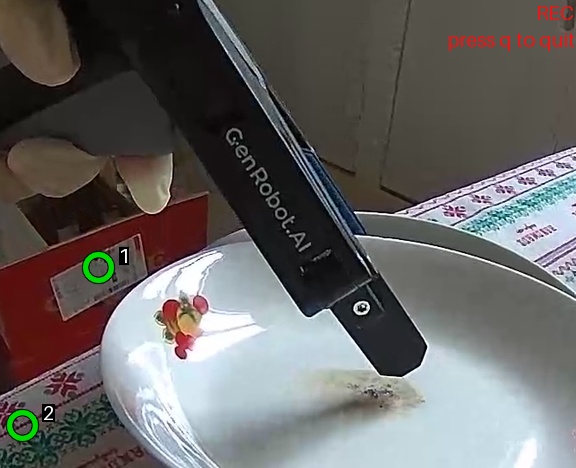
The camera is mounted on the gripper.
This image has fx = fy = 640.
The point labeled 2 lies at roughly 23.0 cm from the camera.
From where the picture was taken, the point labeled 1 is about 77.9 cm away.
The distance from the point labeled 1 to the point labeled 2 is 56.5 cm.
